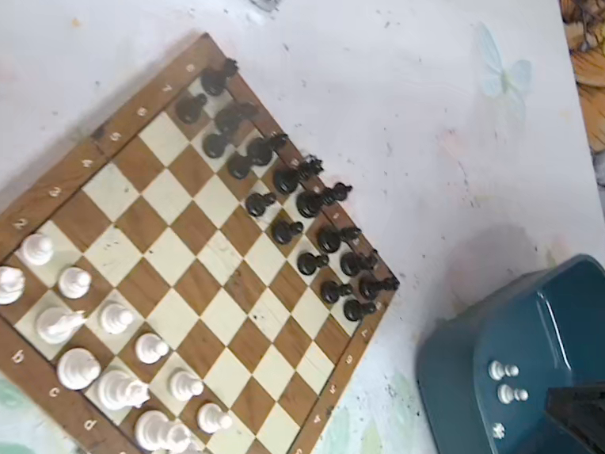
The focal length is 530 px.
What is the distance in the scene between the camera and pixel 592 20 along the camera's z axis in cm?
80.0

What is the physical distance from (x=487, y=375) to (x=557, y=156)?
0.295 m

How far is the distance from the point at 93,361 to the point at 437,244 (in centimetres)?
33.5

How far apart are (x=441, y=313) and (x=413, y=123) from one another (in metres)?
0.168

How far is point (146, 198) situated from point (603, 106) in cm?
70.8

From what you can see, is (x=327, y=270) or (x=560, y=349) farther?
(x=560, y=349)

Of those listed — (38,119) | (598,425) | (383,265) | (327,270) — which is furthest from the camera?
(383,265)

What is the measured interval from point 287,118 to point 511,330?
30.4 cm

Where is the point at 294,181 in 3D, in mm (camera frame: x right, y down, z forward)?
(-8, -31, 381)

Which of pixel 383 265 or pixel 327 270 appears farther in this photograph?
pixel 383 265

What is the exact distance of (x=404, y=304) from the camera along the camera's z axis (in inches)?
18.44

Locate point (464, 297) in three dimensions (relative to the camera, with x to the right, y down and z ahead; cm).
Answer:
(14.8, 6.2, 51.9)

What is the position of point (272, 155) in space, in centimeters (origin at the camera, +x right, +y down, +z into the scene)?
(-2.4, -4.7, 37.7)

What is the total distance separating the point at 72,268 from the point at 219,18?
0.218m

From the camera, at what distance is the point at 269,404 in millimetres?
348

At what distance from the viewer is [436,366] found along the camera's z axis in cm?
44.1

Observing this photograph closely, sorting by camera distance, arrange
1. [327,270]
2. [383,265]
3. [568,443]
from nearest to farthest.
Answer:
[327,270] → [383,265] → [568,443]

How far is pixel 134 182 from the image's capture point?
0.318 metres

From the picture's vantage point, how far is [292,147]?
0.406 metres

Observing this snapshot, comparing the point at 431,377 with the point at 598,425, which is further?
the point at 431,377

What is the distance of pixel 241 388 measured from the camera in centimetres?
33.8

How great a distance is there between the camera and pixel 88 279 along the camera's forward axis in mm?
284

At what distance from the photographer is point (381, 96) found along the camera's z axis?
501 mm
